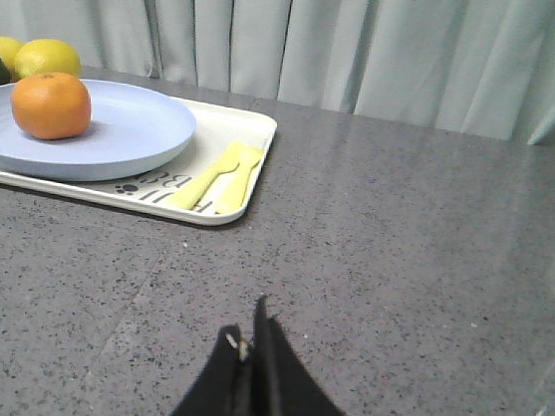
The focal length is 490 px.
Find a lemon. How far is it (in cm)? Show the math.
Position in the image: (44, 55)
Opposite edges: (14, 59), (78, 56)
Size in pixels = √((78 - 14)² + (59 - 56)²) = 64 px
Real size ≈ 7.1 cm
Depth = focal length × real size / size in pixels = 490 × 7.1 / 64 = 54.4 cm
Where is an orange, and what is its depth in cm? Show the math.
Position in the image: (49, 102)
Opposite edges: (50, 73), (50, 138)
Size in pixels = 138 - 73 = 65 px
Real size ≈ 6.2 cm
Depth = focal length × real size / size in pixels = 490 × 6.2 / 65 = 46.7 cm
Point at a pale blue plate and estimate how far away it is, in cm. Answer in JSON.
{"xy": [139, 129], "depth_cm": 54.9}
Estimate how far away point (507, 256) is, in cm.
41.8
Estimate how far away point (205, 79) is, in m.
0.71
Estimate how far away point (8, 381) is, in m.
0.25
